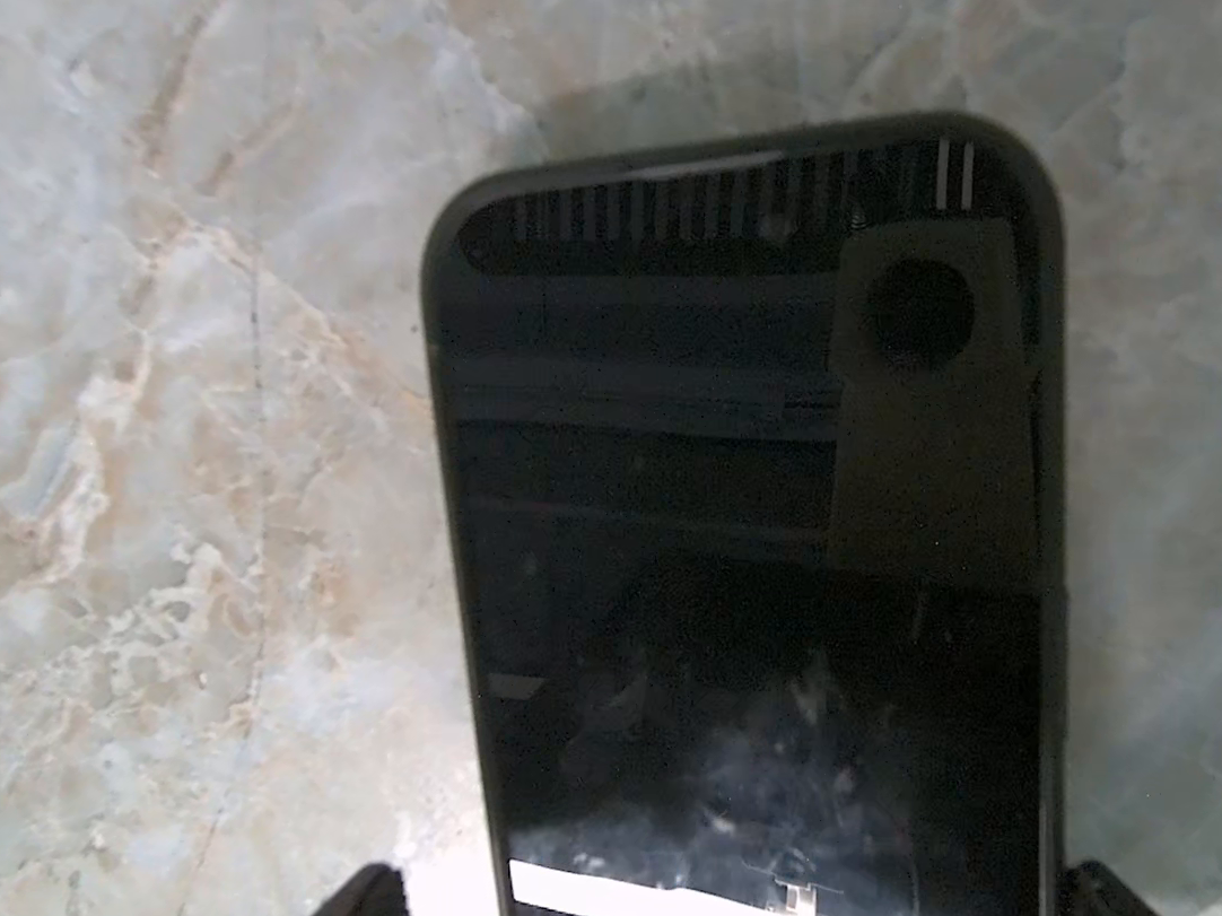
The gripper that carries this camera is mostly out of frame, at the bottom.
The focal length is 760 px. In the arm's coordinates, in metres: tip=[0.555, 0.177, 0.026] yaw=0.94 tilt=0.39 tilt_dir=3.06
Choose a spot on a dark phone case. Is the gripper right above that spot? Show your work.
Dark phone case: at (683, 165)
Spot straight below the gripper: (722, 888)
Error right in the picture ≈ -0.003 m
Error up in the picture ≈ 0.082 m
Picture right, in the arm's axes = (cos(yaw), sin(yaw)) = (cos(0.94), sin(0.94)) = (0.590, 0.808)
Picture up, in the arm's axes = (-sin(yaw), cos(yaw)) = (-0.808, 0.590)
Move = error right × picture right + error up × picture up = -0.003 × (0.590, 0.808) + 0.082 × (-0.808, 0.590) = (-0.068, 0.046) m
Goal = tip + move = (0.555, 0.177) + (-0.068, 0.046) = (0.487, 0.223) m
Length of the move = √((-0.068)² + 0.046²) = 0.082 m
Lined up (within 0.02 m)? 0.082 ≥ 0.02, so no
